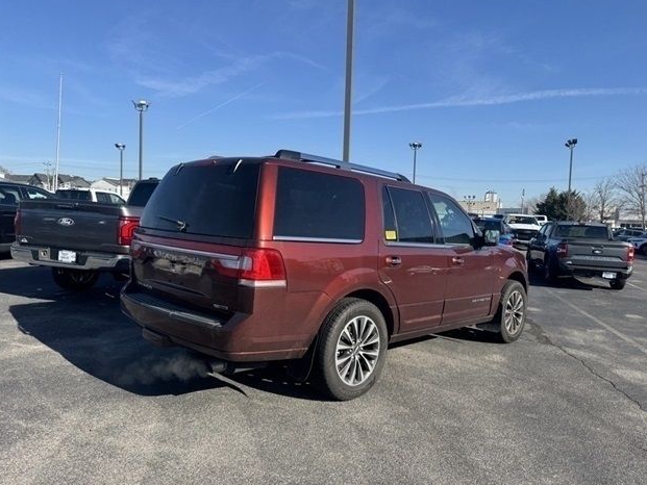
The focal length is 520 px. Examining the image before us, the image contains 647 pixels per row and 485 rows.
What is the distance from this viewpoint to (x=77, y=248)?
7016mm

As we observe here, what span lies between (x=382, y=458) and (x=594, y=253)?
11.2 metres

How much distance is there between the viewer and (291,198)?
3990 millimetres

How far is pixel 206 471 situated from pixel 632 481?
105 inches

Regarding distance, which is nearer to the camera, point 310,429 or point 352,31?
point 310,429

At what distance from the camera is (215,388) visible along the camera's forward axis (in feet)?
14.8

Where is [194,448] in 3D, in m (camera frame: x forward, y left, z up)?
(3.46, 0.86, -1.36)

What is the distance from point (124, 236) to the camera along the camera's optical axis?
678 cm

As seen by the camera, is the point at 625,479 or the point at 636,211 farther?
the point at 636,211

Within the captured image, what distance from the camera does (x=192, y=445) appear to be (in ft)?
11.4

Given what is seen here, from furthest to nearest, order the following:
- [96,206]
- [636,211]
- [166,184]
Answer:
[636,211] > [96,206] > [166,184]

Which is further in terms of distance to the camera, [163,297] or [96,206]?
[96,206]

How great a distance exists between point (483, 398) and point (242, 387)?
7.07ft

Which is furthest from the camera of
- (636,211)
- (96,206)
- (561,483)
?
(636,211)

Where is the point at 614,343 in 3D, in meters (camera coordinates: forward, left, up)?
(7.09, -3.97, -1.39)

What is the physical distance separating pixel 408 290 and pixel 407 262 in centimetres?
27

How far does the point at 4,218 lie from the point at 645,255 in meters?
37.1

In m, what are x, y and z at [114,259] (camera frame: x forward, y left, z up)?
(6.82, 2.73, -0.22)

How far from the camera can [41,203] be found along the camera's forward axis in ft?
23.8

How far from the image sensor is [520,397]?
472 centimetres

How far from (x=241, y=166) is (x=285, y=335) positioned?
52.9 inches

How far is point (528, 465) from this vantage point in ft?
11.3

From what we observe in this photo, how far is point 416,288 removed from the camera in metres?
4.99
